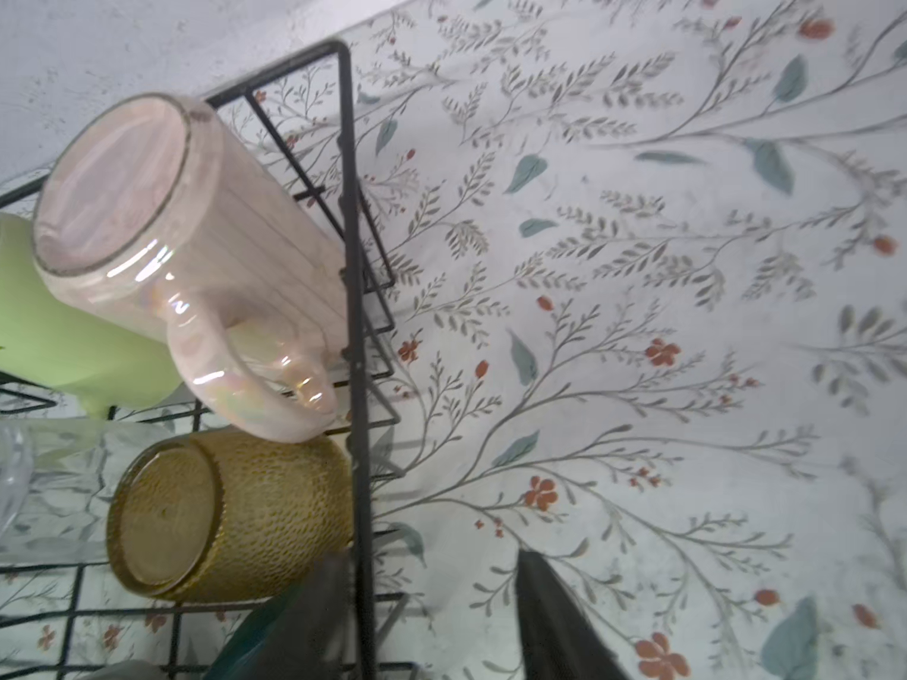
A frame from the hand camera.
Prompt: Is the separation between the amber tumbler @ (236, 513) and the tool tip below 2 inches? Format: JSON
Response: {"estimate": false}

